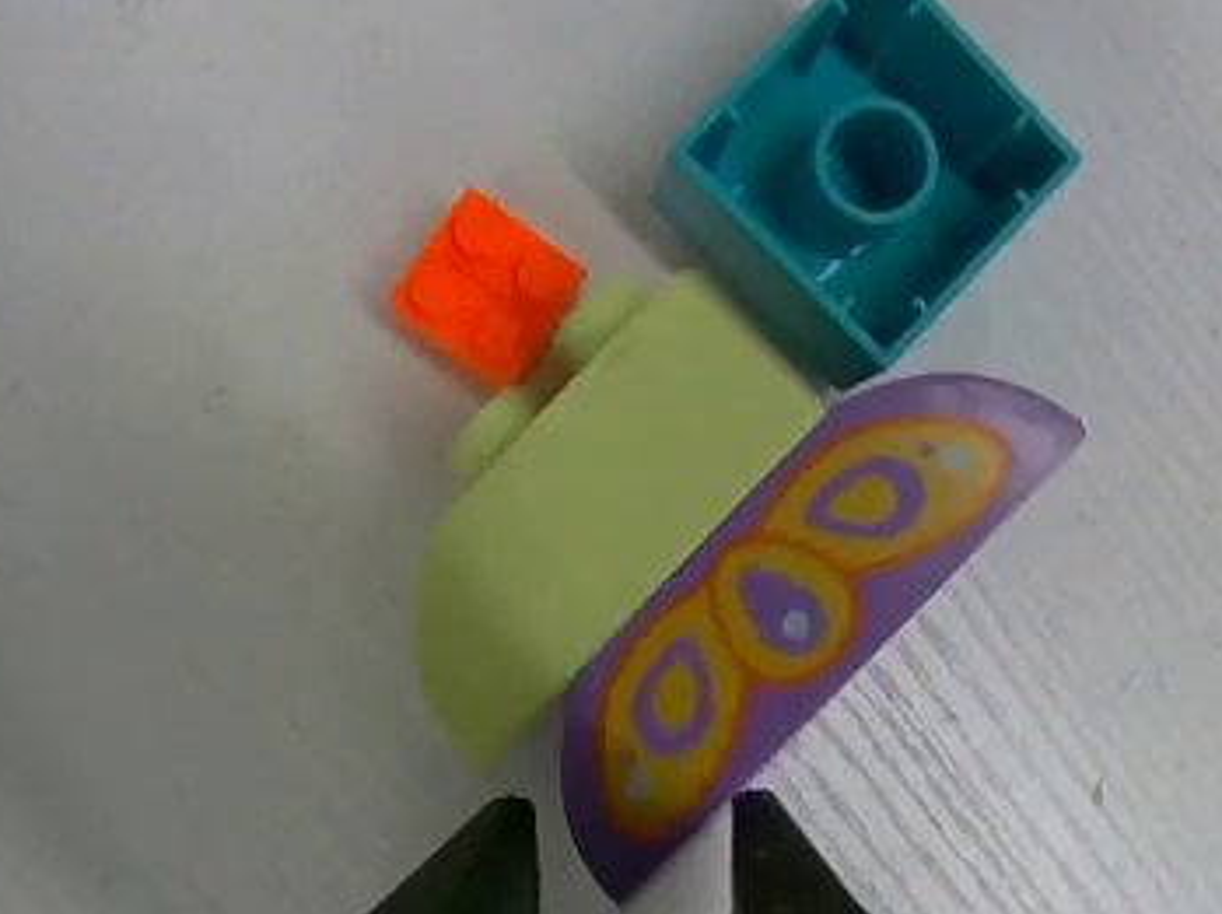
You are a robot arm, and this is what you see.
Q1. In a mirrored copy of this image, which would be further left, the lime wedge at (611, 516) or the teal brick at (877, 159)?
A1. the teal brick

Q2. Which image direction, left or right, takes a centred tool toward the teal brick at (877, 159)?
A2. right

